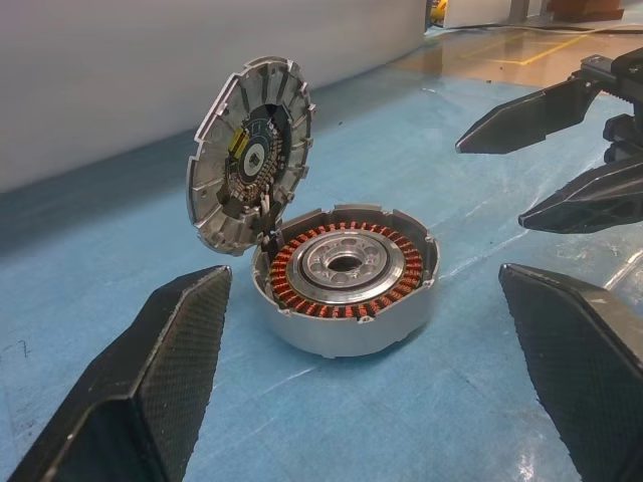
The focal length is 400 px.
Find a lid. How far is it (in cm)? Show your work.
Pixel: (246, 170)
Edges: (203, 241), (298, 67)
Apparent size = sqrt((298 - 203)^2 + (241 - 67)^2) = 198 px
Physical size ≈ 8.9 cm
Depth = focal length * physical size / apparent size = 400 * 8.9 / 198 = 18.0 cm
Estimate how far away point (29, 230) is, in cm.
34.3
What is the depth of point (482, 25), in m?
0.94
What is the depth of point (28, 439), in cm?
17.7
